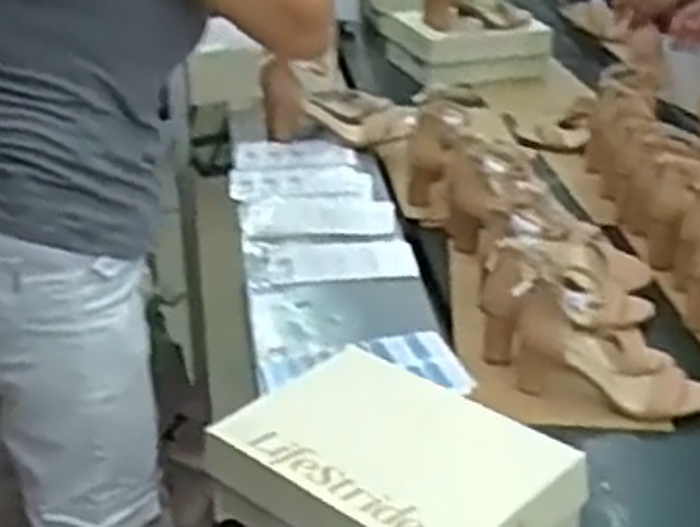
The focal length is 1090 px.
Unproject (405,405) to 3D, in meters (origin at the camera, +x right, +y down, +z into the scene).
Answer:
(0.056, 0.144, 1.096)

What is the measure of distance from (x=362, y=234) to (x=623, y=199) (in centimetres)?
47.2

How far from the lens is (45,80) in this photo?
1188 millimetres

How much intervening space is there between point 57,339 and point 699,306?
864 mm

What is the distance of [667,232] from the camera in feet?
5.281

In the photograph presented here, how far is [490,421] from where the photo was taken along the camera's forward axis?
1.061 metres

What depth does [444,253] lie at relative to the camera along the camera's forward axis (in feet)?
5.556

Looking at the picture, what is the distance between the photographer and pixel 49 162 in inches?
47.07

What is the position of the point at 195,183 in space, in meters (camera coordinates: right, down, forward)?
(-0.326, -0.164, 2.378)

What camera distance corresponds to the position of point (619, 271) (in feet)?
5.417

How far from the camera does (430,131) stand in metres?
1.777

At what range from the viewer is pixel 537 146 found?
219.0 cm

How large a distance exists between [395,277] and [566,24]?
5.022 ft

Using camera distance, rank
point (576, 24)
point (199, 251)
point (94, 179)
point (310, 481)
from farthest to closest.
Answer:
point (576, 24) → point (199, 251) → point (94, 179) → point (310, 481)

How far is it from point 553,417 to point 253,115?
0.989 metres

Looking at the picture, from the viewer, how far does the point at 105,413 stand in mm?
1323

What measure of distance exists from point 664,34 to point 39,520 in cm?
145.7

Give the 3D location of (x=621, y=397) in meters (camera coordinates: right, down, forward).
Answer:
(0.328, 0.162, 1.302)

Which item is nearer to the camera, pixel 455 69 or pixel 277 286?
pixel 277 286

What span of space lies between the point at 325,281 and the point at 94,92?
472mm

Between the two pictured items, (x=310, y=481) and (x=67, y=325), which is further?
(x=67, y=325)

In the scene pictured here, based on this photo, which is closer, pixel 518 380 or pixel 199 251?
pixel 518 380

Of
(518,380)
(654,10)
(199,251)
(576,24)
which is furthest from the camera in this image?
(576,24)
